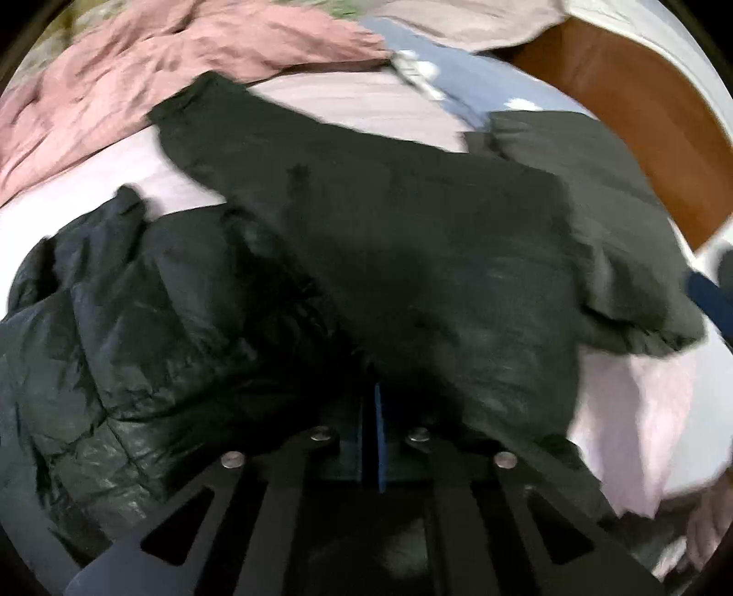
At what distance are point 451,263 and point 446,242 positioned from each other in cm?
1.1

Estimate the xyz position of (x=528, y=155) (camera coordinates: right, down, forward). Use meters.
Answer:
(0.154, -0.140, 0.201)

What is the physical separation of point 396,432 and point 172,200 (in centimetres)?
23.2

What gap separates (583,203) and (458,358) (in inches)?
6.80

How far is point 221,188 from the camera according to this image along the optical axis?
164 millimetres

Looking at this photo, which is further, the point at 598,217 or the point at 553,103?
the point at 553,103

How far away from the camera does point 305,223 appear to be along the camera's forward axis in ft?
0.42

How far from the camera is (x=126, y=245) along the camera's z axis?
0.392 feet

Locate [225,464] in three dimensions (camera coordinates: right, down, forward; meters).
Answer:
(-0.037, 0.043, 0.061)

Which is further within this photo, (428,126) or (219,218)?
(428,126)

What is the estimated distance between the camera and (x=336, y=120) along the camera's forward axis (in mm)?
267

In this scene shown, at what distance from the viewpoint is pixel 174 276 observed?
0.10m

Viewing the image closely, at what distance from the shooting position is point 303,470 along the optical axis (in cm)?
6.2

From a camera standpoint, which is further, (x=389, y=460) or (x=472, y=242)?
(x=472, y=242)

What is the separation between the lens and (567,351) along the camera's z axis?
108mm

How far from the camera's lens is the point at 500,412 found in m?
0.10

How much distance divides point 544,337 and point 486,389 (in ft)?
0.12
